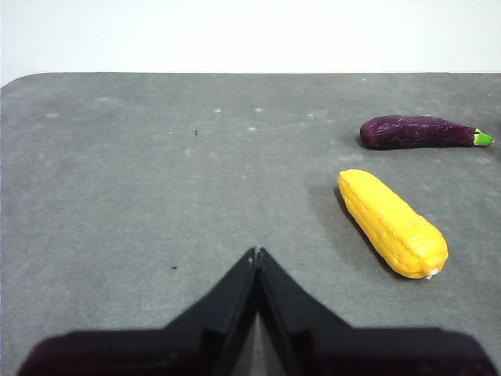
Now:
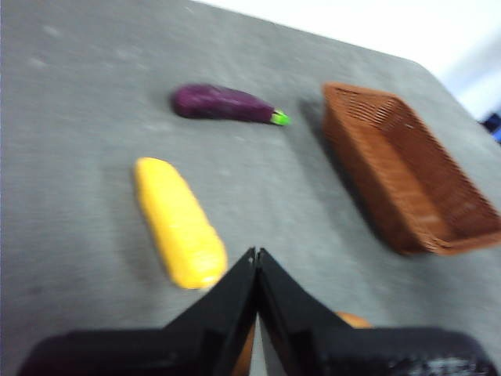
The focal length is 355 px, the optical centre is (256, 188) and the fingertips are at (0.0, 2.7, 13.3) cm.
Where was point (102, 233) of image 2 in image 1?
[315, 232]
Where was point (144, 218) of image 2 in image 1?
[353, 221]
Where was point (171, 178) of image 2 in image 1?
[373, 181]
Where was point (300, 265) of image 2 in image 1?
out of view
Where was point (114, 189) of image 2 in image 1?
[320, 202]
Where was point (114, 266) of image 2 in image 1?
[331, 257]
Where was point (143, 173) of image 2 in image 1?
[345, 180]
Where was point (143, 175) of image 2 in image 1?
[346, 182]
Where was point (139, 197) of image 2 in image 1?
[345, 202]
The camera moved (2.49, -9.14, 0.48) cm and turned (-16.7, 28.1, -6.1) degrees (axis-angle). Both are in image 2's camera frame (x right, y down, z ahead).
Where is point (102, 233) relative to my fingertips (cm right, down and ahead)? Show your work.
Same point in image 1: (315, 232)
Lens distortion: small
Corrected for the turn = (315, 232) rotated by (16.7, -28.1, 6.1) degrees = (135, 122)
Disparity in y = 122 − 233 = -111 px
Pixels from centre = 122 − 188 = -66 px
Depth = (focal length × move down − pixels from centre × move ahead) ÷ disparity = (355 × (-9.14) − (-66) × 0.48) ÷ (-111) = (-3244.7 − (-31.68)) ÷ (-111) = -3213.02 ÷ (-111) = 28.9 cm
Right of the camera ≈ -12.4 cm
Down from the camera ≈ 3.6 cm
Offset = (right, down, depth) − fingertips = (-12.4, 3.6, 28.9) − (0.0, 2.7, 13.3) = (-12.4, 0.9, 15.6) cm
Between the fingers? no
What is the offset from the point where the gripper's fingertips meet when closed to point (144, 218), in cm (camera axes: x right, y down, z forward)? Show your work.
Same point in image 1: (353, 221)
Lens distortion: small
Corrected for the turn = (353, 221) rotated by (16.7, -28.1, 6.1) degrees = (176, 115)
Disparity in y = 115 − 218 = -103 px
Pixels from centre = 115 − 188 = -73 px
Depth = (focal length × move down − pixels from centre × move ahead) ÷ disparity = (355 × (-9.14) − (-73) × 0.48) ÷ (-103) = (-3244.7 − (-35.04)) ÷ (-103) = -3209.66 ÷ (-103) = 31.2 cm
Right of the camera = (x − centre x) × depth ÷ focal length = (144 − 256) × 31.2 ÷ 355 = -9.8 cm
Down from the camera = (y − centre y) × depth ÷ focal length = (218 − 188) × 31.2 ÷ 355 = 2.6 cm
Offset = (right, down, depth) − fingertips = (-9.8, 2.6, 31.2) − (0.0, 2.7, 13.3) = (-9.8, -0.1, 17.9) cm
Between the fingers? no
